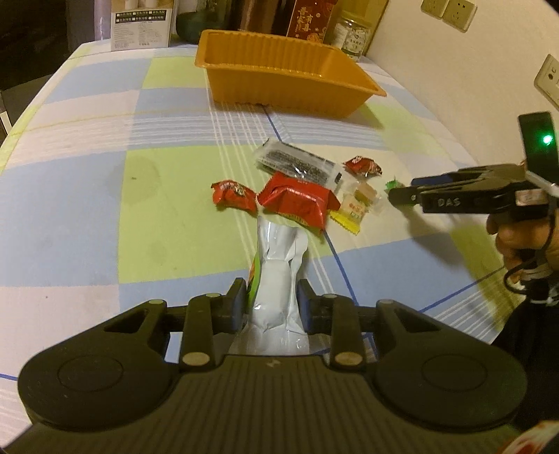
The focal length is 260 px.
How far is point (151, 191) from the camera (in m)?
0.214
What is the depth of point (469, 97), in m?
0.424
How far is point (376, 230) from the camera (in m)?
0.248
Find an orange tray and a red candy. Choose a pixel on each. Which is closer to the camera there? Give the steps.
Orange tray: at (261, 60), depth ≈ 42.9 cm
Red candy: at (230, 192), depth ≈ 21.4 cm
Compare the depths: 21.4 < 42.9
Answer: red candy
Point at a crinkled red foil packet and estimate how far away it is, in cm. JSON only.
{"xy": [360, 166], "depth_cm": 28.5}
